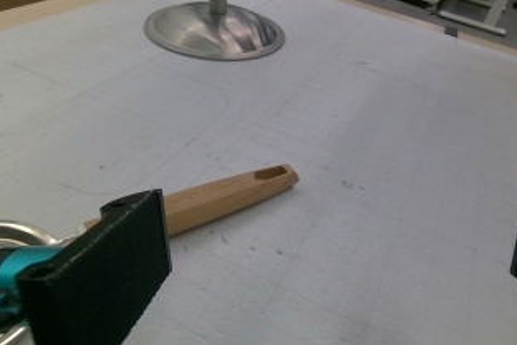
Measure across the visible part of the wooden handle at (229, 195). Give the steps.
True size: about 1.8 cm
Edge pixels: (224, 180), (234, 209)
Apparent size = sqrt((234 - 224)^2 + (209 - 180)^2) = 31 px
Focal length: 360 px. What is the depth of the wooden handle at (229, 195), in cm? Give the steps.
Distance from the camera = focal length * true size / apparent size = 360 * 1.8 / 31 = 20.9 cm
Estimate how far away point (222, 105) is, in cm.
29.2
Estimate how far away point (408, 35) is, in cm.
48.7
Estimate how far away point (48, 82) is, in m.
0.278
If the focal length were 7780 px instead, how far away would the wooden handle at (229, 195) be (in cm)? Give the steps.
Distance from the camera = focal length * true size / apparent size = 7780 * 1.8 / 31 = 451.7 cm
